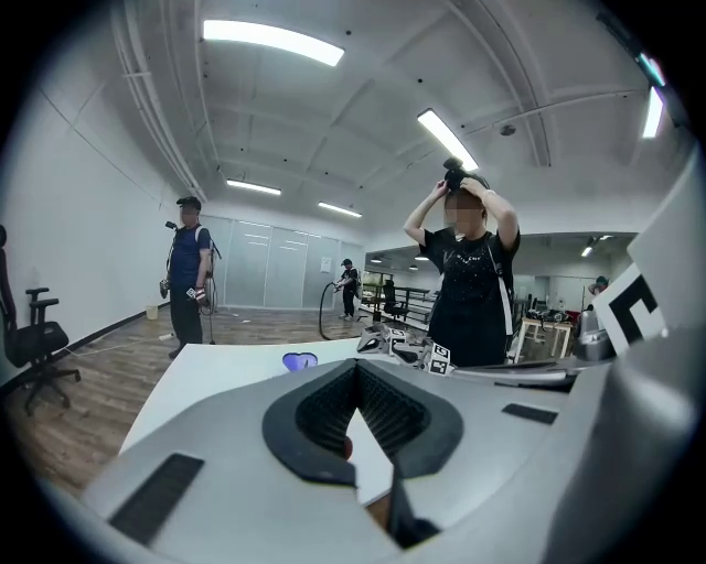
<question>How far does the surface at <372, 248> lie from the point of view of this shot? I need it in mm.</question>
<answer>about 5517 millimeters</answer>
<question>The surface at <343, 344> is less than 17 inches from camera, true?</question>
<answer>no</answer>
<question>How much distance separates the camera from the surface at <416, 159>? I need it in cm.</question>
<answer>about 294.2 centimeters</answer>
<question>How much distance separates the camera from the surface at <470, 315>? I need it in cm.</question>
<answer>about 57.8 centimeters</answer>
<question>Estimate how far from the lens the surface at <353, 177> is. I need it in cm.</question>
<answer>about 392.7 centimeters</answer>
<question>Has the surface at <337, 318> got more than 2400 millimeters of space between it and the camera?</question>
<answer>yes</answer>
